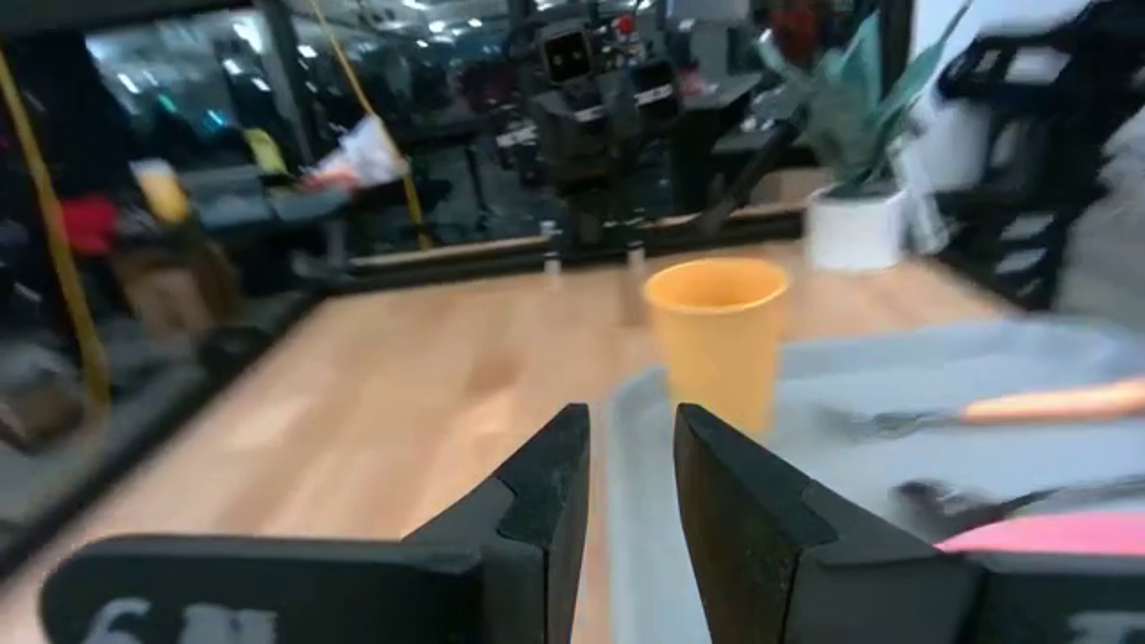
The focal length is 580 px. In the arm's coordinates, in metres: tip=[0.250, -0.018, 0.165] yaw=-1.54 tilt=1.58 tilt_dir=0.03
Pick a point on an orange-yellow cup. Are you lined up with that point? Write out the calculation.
Orange-yellow cup: pixel (698, 330)
Going straight down, the gripper lands: below the image
Gap right in the image ~ 0.054 m
Gap up in the image ~ 0.216 m
Image right, in the arm's axes = (cos(yaw), sin(yaw)) = (cos(-1.54), sin(-1.54)) = (0.031, -1.000)
Image up, in the arm's axes = (-sin(yaw), cos(yaw)) = (1.000, 0.031)
Move = gap right * image right + gap up * image up = 0.054 * (0.031, -1.000) + 0.216 * (1.000, 0.031) = (0.218, -0.047) m
New position = tip + move = (0.250, -0.018) + (0.218, -0.047) = (0.468, -0.065) m
Distance to move = sqrt(0.218**2 + (-0.047)**2) = 0.223 m
Lined up (within 0.02 m)? 0.223 >= 0.02, so no
